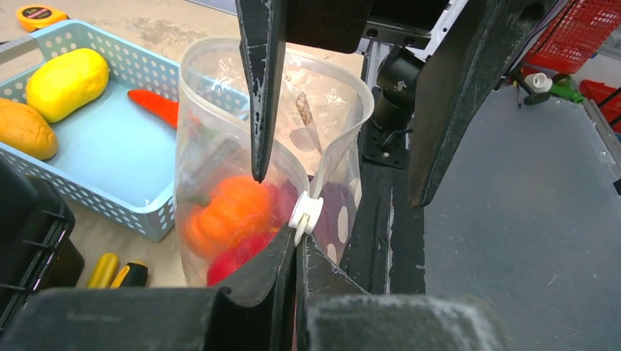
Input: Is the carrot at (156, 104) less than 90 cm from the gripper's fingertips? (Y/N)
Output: Y
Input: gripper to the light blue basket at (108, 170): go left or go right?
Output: Left, as far as I can tell.
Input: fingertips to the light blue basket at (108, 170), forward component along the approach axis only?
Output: Roughly 0.192 m ahead of the tips.
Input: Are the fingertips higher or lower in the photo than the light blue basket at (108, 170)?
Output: The fingertips are lower in the photo.
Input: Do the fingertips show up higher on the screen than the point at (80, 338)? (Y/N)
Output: Y.
